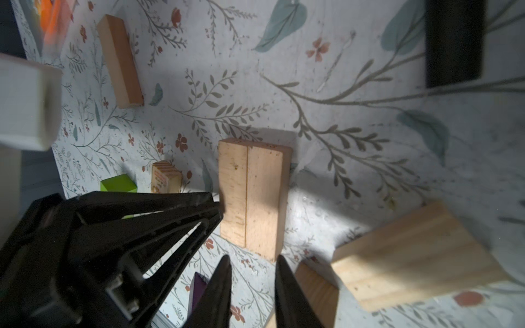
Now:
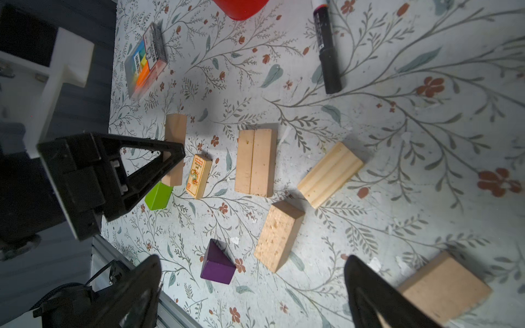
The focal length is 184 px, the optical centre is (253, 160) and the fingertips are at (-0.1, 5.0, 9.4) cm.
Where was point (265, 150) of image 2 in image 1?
[269, 187]
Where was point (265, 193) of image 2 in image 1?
[272, 256]
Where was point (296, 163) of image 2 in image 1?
[328, 213]
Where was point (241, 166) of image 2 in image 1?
[229, 204]
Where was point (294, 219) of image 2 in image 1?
out of view
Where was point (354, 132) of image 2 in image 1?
[478, 185]
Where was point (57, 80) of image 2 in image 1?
out of view
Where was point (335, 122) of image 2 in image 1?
[429, 154]
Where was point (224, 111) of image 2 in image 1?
[190, 94]
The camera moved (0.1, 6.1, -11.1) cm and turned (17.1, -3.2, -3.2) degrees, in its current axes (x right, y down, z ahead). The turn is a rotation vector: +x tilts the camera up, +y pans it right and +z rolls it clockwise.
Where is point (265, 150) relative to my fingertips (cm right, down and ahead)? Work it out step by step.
In image 1: (269, 187)
Lens distortion: small
Corrected for the turn = (269, 187) rotated by (-17.1, 3.2, 3.2) degrees = (278, 249)
Parallax in y = 249 − 150 = 99 px
Pixels from centre = 249 − 160 = 89 px
Depth = (focal length × move down − pixels from centre × move ahead) ÷ parallax = (184 × 6.1 − 89 × (-11.1)) ÷ 99 = (1122.4 − (-987.9)) ÷ 99 = 2110.3 ÷ 99 = 21.3 cm
Right of the camera ≈ 1.3 cm
Down from the camera ≈ -1.0 cm
Offset = (right, down, depth) − fingertips = (1.3, -1.0, 21.3) − (-0.1, 5.0, 9.4) = (1.4, -6.0, 11.9) cm
Between the fingers? no
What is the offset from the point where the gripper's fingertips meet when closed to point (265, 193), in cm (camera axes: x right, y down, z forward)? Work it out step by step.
In image 1: (272, 256)
Lens distortion: small
Corrected for the turn = (272, 256) rotated by (-17.1, 3.2, 3.2) degrees = (280, 345)
Parallax in y = 345 − 193 = 152 px
Pixels from centre = 345 − 160 = 185 px
Depth = (focal length × move down − pixels from centre × move ahead) ÷ parallax = (184 × 6.1 − 185 × (-11.1)) ÷ 152 = (1122.4 − (-2053.5)) ÷ 152 = 3175.9 ÷ 152 = 20.9 cm
Right of the camera ≈ 1.4 cm
Down from the camera ≈ 3.6 cm
Offset = (right, down, depth) − fingertips = (1.4, 3.6, 20.9) − (-0.1, 5.0, 9.4) = (1.5, -1.4, 11.5) cm
Between the fingers? no
